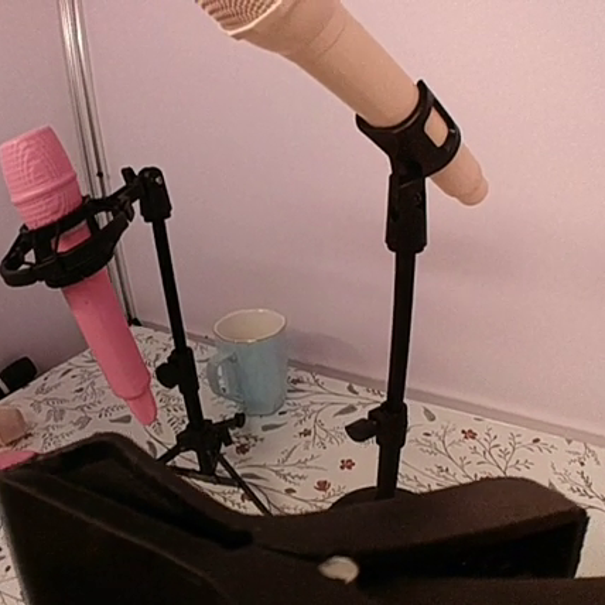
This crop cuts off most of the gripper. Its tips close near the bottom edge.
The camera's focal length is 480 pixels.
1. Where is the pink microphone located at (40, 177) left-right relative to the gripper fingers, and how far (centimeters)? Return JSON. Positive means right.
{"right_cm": -12.1}
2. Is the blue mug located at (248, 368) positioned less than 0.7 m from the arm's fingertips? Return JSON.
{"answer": true}
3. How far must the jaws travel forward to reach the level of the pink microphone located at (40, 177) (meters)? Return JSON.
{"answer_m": 0.211}
